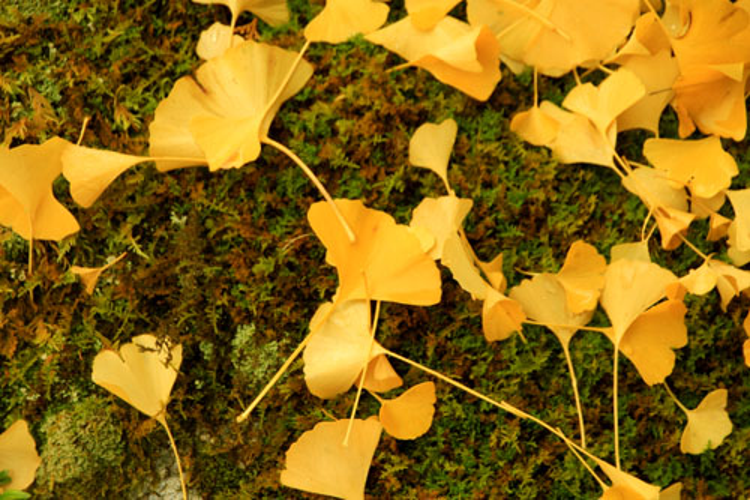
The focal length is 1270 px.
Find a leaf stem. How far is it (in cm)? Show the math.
Pixel: (615, 406)
Endpoints: (615, 343), (618, 469)
Span in the image = √((618 − 615)² + (469 − 343)²) = 126 px
Real span ≈ 4.6 cm
Depth = focal length × real span ÷ span in the image = 1270 × 4.6 ÷ 126 = 46.4 cm
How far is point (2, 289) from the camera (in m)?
0.47
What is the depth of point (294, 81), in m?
0.46
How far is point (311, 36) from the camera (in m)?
0.47
